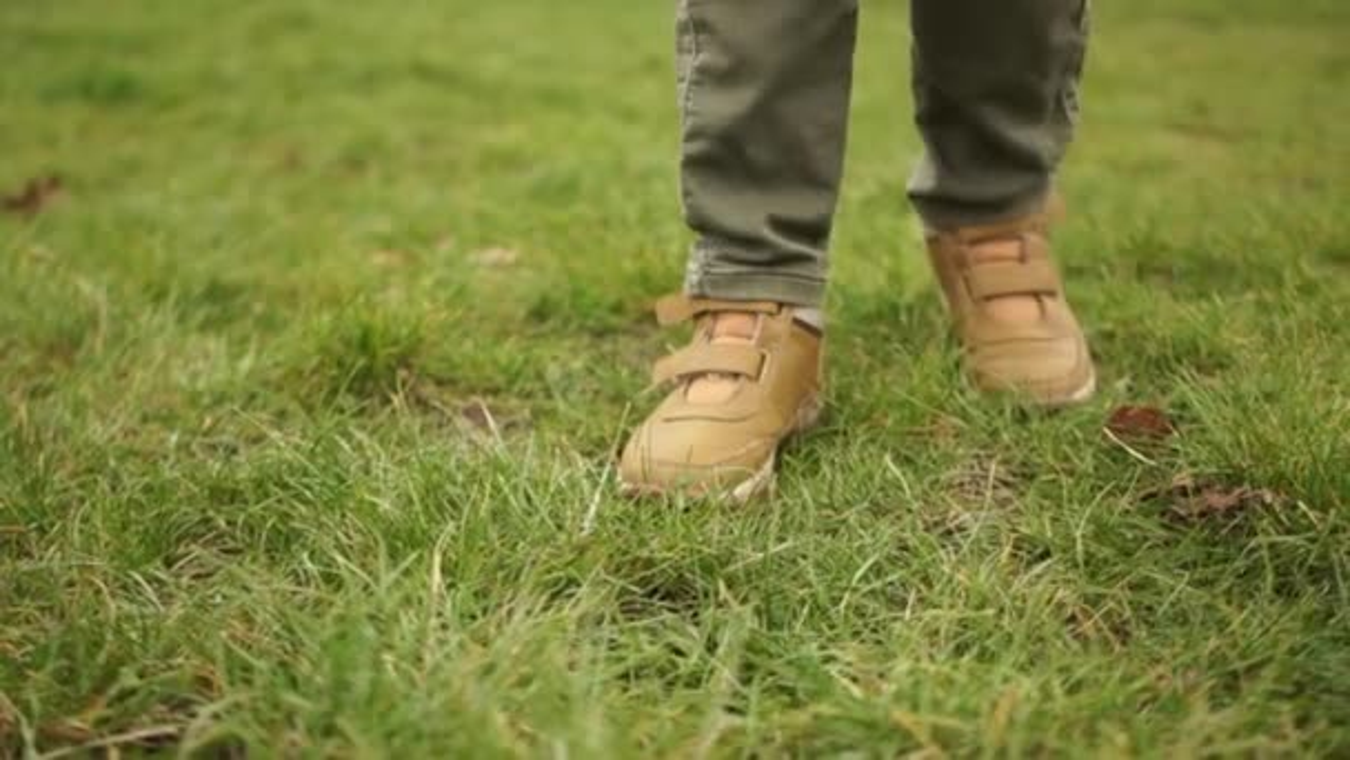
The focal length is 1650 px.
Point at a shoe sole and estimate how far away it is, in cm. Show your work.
Location: (758, 476)
Edges: (625, 496), (818, 421)
Size in pixels = √((818 - 625)² + (496 - 421)²) = 207 px
Actual size ≈ 13.2 cm
Depth = focal length · actual size / size in pixels = 1650 · 13.2 / 207 = 105.2 cm
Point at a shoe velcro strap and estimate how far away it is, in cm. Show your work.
Location: (707, 305)
Edges: (658, 310), (778, 305)
Size in pixels = √((778 - 658)² + (310 - 305)²) = 120 px
Actual size ≈ 8.4 cm
Depth = focal length · actual size / size in pixels = 1650 · 8.4 / 120 = 115.5 cm
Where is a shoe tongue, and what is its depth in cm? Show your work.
Location: (722, 336)
Edges: (702, 403), (740, 314)
Size in pixels = √((740 - 702)² + (403 - 314)²) = 97 px
Actual size ≈ 6.6 cm
Depth = focal length · actual size / size in pixels = 1650 · 6.6 / 97 = 112.3 cm
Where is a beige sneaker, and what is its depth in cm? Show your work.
Location: (724, 401)
Edges: (662, 492), (789, 307)
Size in pixels = √((789 - 662)² + (492 - 307)²) = 224 px
Actual size ≈ 14.8 cm
Depth = focal length · actual size / size in pixels = 1650 · 14.8 / 224 = 109.0 cm
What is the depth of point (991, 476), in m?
1.049
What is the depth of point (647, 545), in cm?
94.5
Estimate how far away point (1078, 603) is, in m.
0.910
